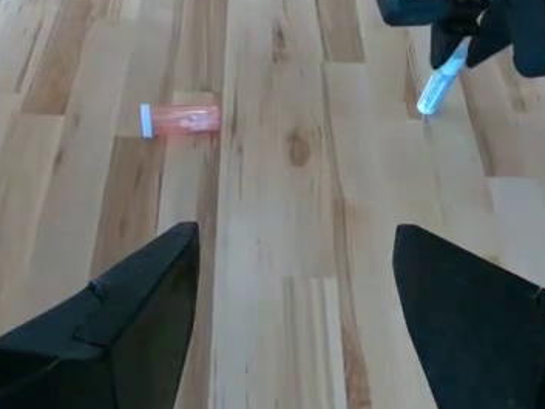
sideways offset of the fallen pink bottle at (181, 119) from fingertips = left 0.079 meters
the fallen pink bottle at (181, 119) along-axis offset from the fingertips = 0.313 meters
